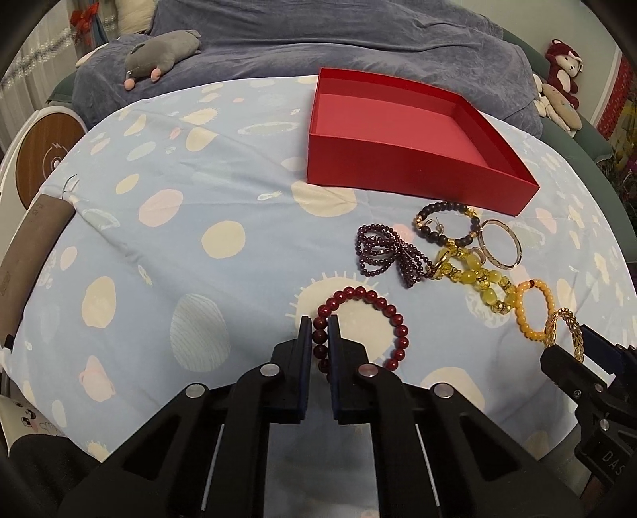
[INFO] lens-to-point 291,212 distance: 19 centimeters
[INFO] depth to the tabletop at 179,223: 18 centimeters
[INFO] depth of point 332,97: 32 centimeters
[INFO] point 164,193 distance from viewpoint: 20 centimeters
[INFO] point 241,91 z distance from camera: 34 centimeters
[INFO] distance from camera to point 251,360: 13 centimeters
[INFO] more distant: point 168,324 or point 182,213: point 182,213
